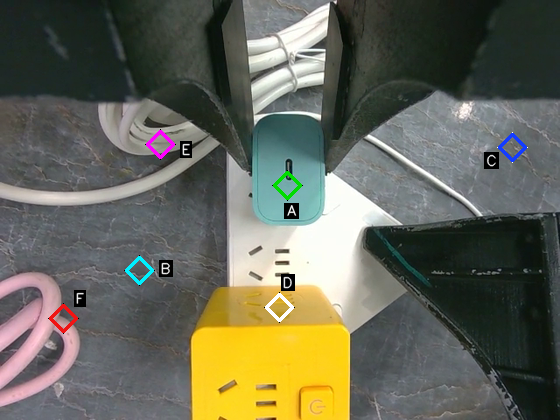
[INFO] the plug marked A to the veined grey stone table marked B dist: 11.5cm.
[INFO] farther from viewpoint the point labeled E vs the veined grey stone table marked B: The veined grey stone table marked B.
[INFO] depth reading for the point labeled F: 16.9cm.
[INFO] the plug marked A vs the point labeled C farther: The point labeled C.
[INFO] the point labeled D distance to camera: 14.7cm.
